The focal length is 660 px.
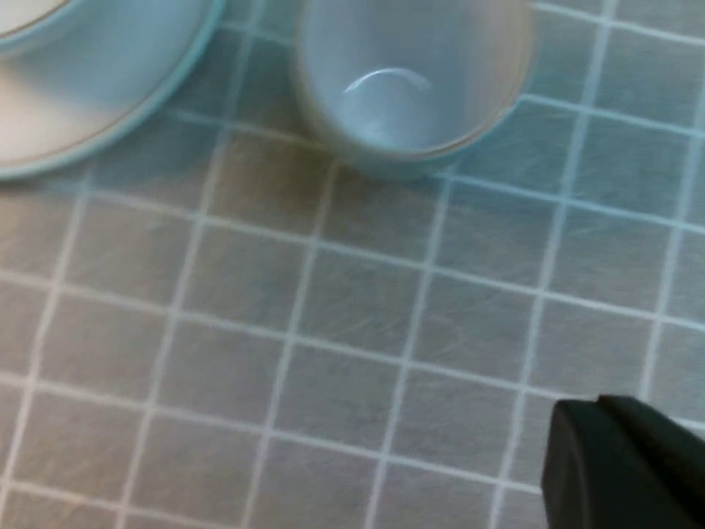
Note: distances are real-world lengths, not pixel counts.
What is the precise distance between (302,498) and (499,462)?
0.08 m

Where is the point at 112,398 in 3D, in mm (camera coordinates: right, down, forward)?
(-95, 53, 265)

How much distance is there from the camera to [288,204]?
0.903 feet

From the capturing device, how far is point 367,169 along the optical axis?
26.7 cm

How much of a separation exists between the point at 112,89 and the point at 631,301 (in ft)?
0.74

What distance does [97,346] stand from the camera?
266mm

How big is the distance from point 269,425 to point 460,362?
0.08 m

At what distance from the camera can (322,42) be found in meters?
0.28

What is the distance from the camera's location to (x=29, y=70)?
0.865ft

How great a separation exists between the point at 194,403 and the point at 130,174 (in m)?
0.10

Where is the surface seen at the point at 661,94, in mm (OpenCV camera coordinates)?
(131, -72, 285)

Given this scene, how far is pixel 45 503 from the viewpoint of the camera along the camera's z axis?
26.1 cm

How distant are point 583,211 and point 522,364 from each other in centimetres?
6.9

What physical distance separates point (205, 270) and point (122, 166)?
0.06 meters

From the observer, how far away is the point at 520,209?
0.28 meters

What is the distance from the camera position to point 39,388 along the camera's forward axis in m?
0.26

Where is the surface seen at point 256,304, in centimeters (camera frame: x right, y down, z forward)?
(-3.9, 1.6, 27.1)

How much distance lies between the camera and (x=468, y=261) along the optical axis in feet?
0.91
